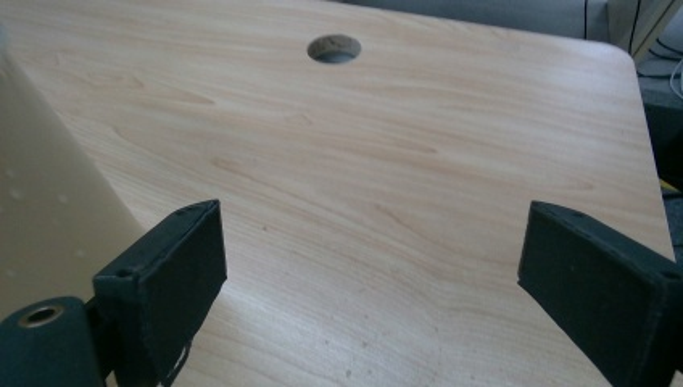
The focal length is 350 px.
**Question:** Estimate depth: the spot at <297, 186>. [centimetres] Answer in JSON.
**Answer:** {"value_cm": 22.6}

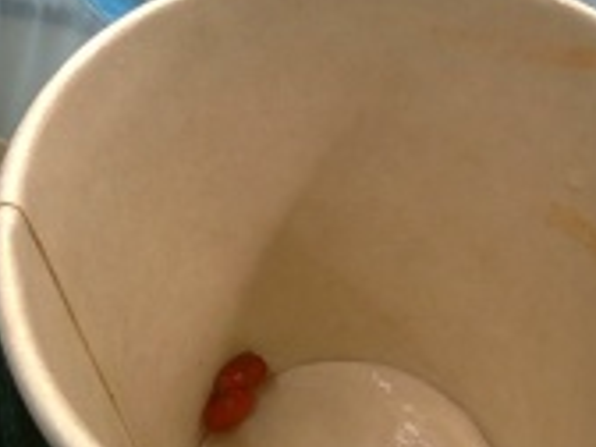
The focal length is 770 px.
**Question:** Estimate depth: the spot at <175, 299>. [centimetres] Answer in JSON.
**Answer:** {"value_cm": 12.2}

